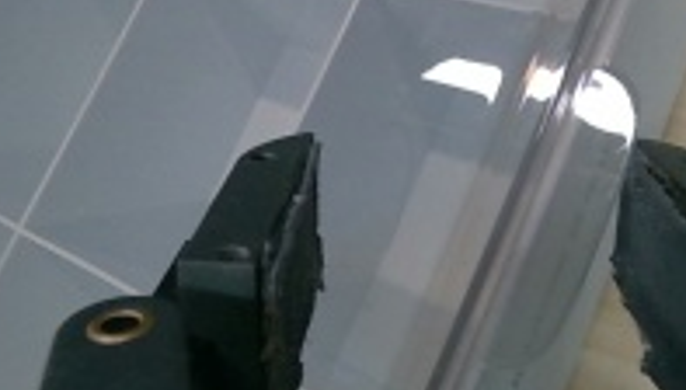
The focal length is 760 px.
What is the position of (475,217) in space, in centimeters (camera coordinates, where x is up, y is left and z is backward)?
(-0.3, -1.9, -10.7)

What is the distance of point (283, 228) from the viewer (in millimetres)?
80

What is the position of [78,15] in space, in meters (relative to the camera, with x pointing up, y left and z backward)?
(0.046, 0.068, -0.198)

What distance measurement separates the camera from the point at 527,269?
0.351ft

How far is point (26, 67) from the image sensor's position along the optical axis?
0.201m

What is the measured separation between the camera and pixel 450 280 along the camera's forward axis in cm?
10.6

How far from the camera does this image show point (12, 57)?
20.5cm

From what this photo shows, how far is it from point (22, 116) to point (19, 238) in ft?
0.108

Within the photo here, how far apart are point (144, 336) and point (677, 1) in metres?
0.118

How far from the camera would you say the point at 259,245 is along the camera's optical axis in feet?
0.243

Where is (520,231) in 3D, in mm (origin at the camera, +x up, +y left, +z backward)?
(-5, -25, -105)

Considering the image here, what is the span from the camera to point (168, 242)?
6.42 inches

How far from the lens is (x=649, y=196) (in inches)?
3.44

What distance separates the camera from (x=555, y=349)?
0.143 metres
